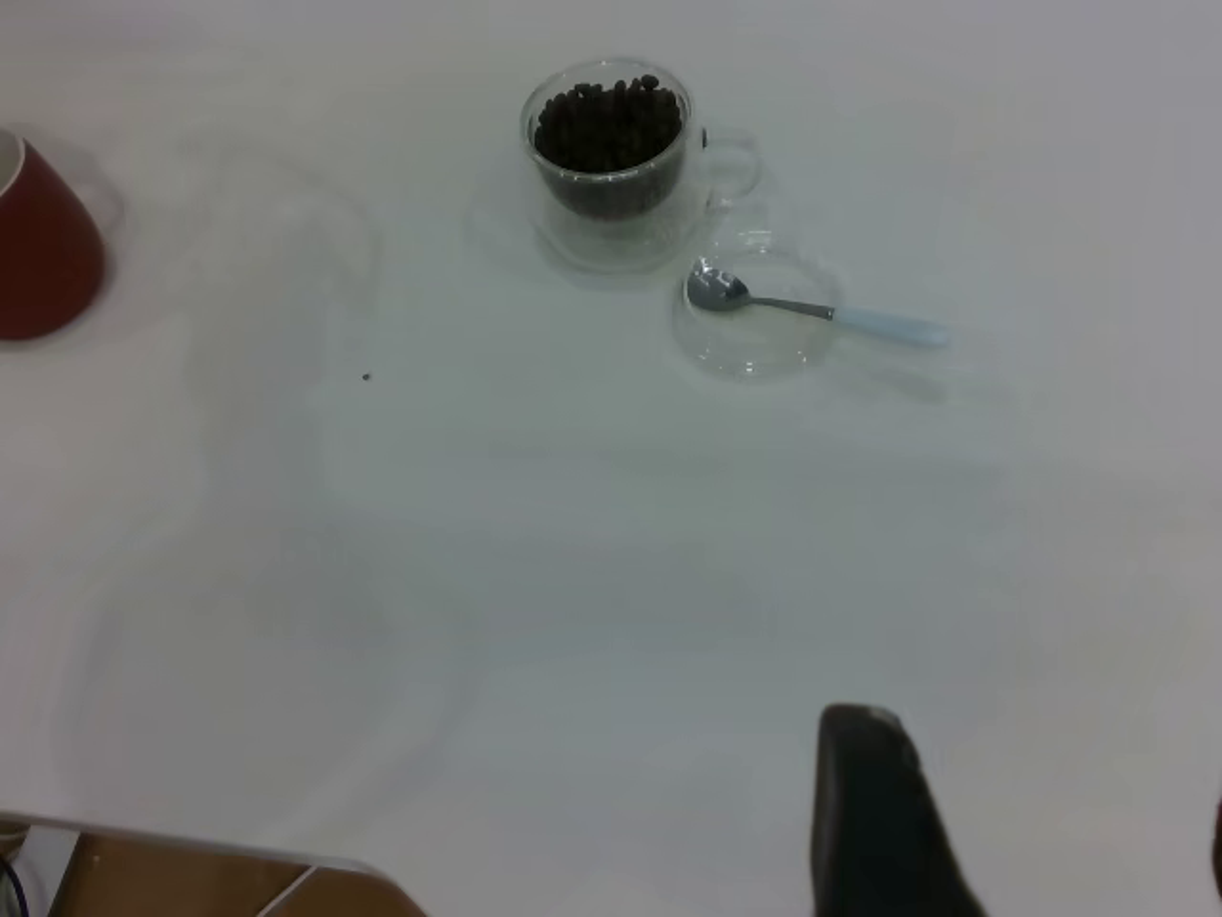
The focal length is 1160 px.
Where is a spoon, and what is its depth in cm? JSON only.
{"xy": [715, 291], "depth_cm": 60.6}
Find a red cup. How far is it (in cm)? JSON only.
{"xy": [52, 253], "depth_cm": 60.7}
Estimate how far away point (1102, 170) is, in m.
0.62
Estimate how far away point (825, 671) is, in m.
0.49
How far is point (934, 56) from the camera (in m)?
0.68
